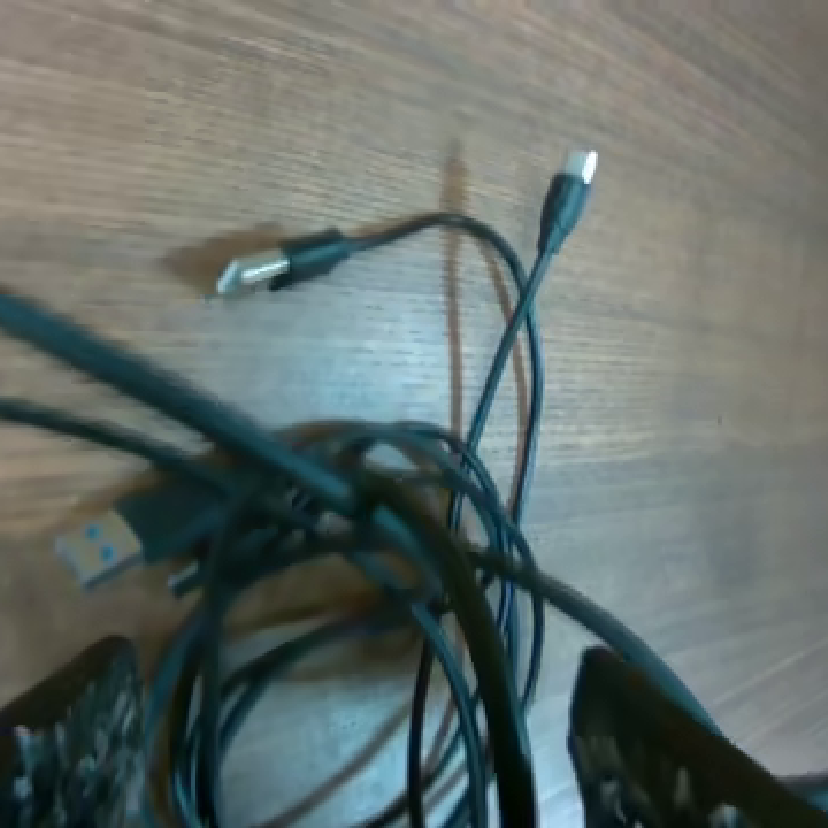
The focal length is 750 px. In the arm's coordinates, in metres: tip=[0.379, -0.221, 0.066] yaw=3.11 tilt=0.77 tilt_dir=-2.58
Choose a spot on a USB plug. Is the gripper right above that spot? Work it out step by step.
USB plug: pixel (100, 548)
Going straight down, the gripper lands at: (126, 558)
Gap right in the picture ≈ -0.005 m
Gap up in the picture ≈ 0.003 m
Picture right, in the arm's axes = (cos(yaw), sin(yaw)) = (cos(3.11), sin(3.11)) = (-1.000, 0.032)
Picture up, in the arm's axes = (-sin(yaw), cos(yaw)) = (-0.032, -1.000)
Move = gap right × picture right + gap up × picture up = -0.005 × (-1.000, 0.032) + 0.003 × (-0.032, -1.000) = (0.005, -0.003) m
Target = tip + move = (0.379, -0.221) + (0.005, -0.003) = (0.384, -0.224) m
Distance to move = √(0.005² + (-0.003)²) = 0.006 m
Lined up (within 0.02 m)? 0.006 < 0.02, so yes
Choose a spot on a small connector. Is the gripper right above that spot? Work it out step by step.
Small connector: pixel (573, 171)
Going straight down, the gripper lands at: (126, 558)
Gap right in the picture ≈ 0.148 m
Gap up in the picture ≈ 0.106 m
Picture right, in the arm's axes = (cos(yaw), sin(yaw)) = (cos(3.11), sin(3.11)) = (-1.000, 0.032)
Picture up, in the arm's axes = (-sin(yaw), cos(yaw)) = (-0.032, -1.000)
Move = gap right × picture right + gap up × picture up = 0.148 × (-1.000, 0.032) + 0.106 × (-0.032, -1.000) = (-0.151, -0.101) m
Target = tip + move = (0.379, -0.221) + (-0.151, -0.101) = (0.228, -0.322) m
Distance to move = √((-0.151)² + (-0.101)²) = 0.182 m
Lined up (within 0.02 m)? 0.182 ≥ 0.02, so no
